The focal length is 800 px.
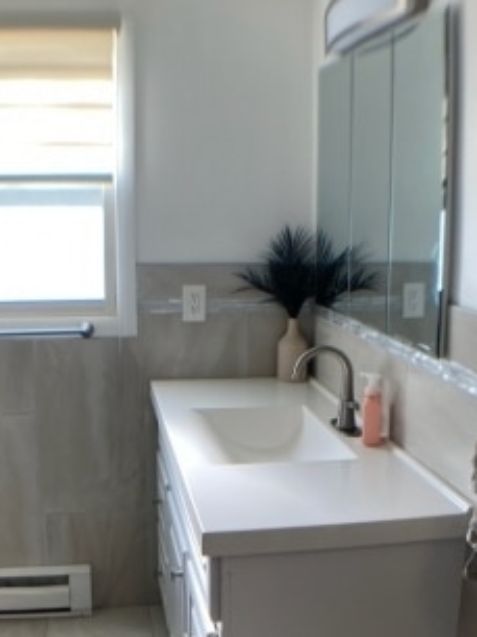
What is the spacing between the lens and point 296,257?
2.72 meters

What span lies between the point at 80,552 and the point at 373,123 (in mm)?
1739

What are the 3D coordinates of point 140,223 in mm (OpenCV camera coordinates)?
(-327, -313, 2691)

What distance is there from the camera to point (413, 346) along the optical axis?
6.35ft

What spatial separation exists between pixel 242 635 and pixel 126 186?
1.57 meters

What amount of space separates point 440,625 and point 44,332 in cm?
159

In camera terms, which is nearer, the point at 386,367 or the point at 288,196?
the point at 386,367

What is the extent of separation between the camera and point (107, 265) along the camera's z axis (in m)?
2.76

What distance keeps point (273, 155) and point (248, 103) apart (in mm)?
187

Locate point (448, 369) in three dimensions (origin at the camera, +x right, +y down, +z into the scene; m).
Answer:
(0.46, 0.11, 1.76)

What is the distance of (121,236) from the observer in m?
2.69

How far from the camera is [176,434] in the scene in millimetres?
2152

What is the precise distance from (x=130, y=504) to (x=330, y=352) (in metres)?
0.93

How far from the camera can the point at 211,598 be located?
5.16ft

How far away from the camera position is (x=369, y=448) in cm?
203

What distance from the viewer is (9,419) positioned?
270cm

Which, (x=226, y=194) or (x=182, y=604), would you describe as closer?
(x=182, y=604)

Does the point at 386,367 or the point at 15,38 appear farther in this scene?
the point at 15,38

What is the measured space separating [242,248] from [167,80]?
0.60 metres

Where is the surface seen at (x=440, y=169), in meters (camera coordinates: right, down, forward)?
(0.45, -0.33, 1.81)

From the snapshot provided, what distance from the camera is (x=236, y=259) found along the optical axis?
2.75m
